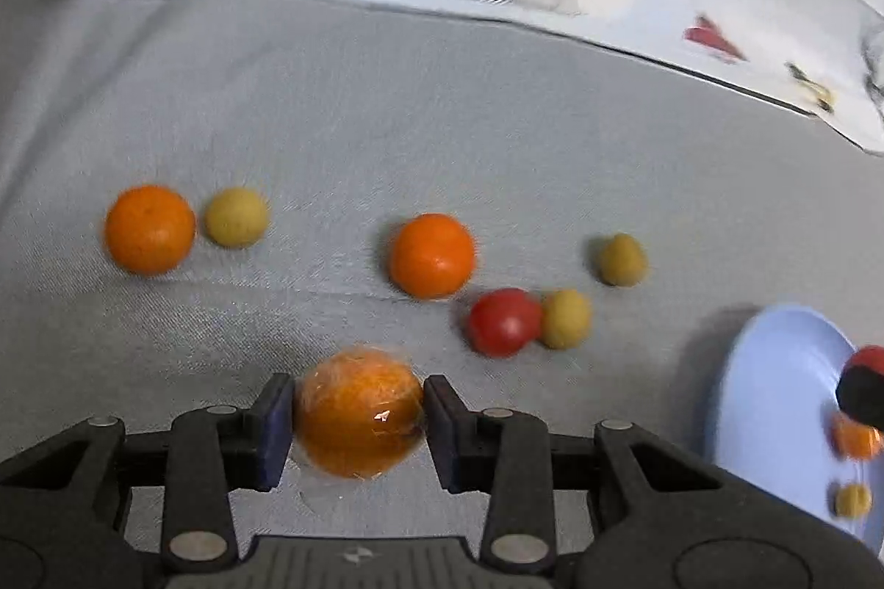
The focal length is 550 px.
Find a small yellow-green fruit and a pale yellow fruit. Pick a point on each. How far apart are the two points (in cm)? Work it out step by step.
Small yellow-green fruit: pixel (565, 319), depth ≈ 24.1 cm
Pale yellow fruit: pixel (236, 217), depth ≈ 23.0 cm
Difference in the image plane ≈ 15.5 cm
Depth difference = 24.1 - 23.0 = 1.1 cm
Distance = √(difference in the image plane² + depth difference²) = √(15.5² + 1.1²) = 15.5 cm
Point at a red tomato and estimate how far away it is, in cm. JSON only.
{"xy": [502, 323], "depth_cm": 23.2}
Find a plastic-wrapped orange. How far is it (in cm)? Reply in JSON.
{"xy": [359, 415], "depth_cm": 13.2}
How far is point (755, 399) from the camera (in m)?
0.25
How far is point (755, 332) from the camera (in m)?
0.25
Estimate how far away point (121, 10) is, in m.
0.30
